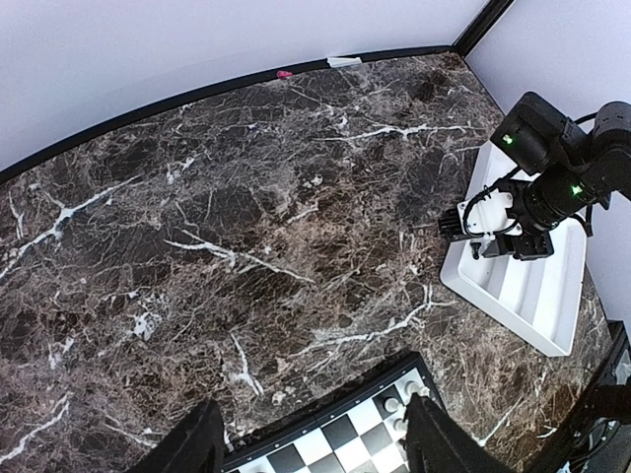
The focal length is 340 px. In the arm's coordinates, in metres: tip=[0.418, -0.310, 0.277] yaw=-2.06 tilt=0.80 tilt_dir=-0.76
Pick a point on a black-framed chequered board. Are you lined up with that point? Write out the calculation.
Black-framed chequered board: pixel (356, 436)
Going straight down, the gripper lands at: (247, 372)
Gap right in the picture ≈ 0.113 m
Gap up in the picture ≈ -0.072 m
Picture right, in the arm's axes = (cos(yaw), sin(yaw)) = (cos(-2.06), sin(-2.06)) = (-0.470, -0.883)
Picture up, in the arm's axes = (-sin(yaw), cos(yaw)) = (0.883, -0.470)
Move = gap right × picture right + gap up × picture up = 0.113 × (-0.470, -0.883) + (-0.072) × (0.883, -0.470) = (-0.117, -0.066) m
Goal = tip + move = (0.418, -0.310) + (-0.117, -0.066) = (0.301, -0.376) m
Distance to move = √((-0.117)² + (-0.066)²) = 0.134 m
Lined up (within 0.02 m)? 0.134 ≥ 0.02, so no
